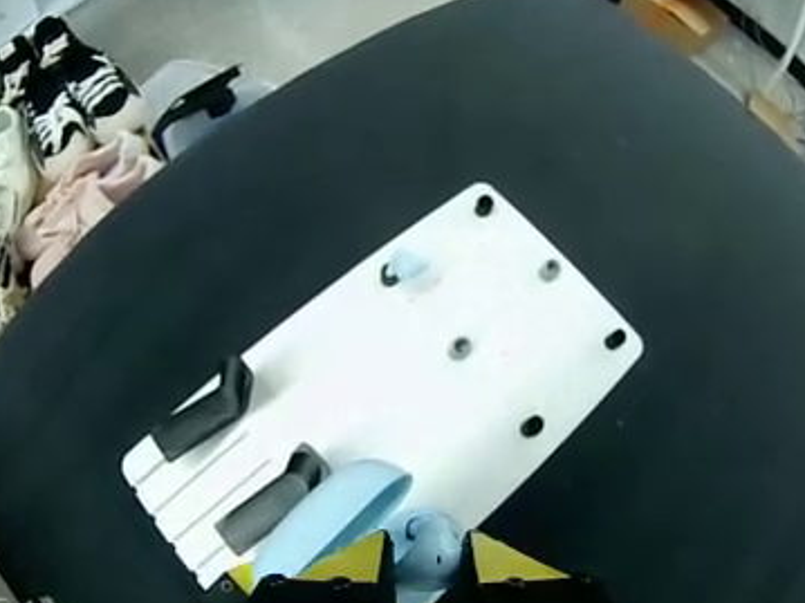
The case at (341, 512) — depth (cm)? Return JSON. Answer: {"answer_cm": 9.8}
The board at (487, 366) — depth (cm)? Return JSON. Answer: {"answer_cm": 27.4}
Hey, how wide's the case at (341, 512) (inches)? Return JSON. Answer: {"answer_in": 0.6}
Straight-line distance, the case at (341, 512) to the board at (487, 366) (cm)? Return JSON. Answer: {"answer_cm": 18.7}
